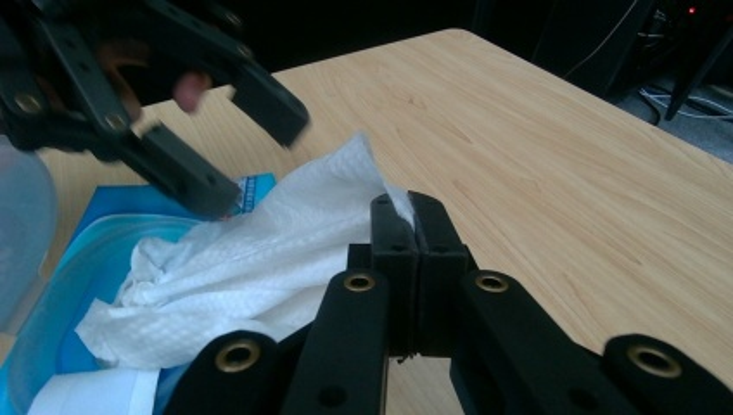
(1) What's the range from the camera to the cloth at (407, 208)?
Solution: about 102 mm
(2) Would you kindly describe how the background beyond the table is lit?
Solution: The background beyond the table is very dark, with little detail visible.
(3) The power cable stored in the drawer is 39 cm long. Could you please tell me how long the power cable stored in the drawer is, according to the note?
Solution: 39 cm
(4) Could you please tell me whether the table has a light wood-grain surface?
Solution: Yes, the table has a light wood-grain surface.
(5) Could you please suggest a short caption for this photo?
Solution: Robot gripper pulling out a white wipe
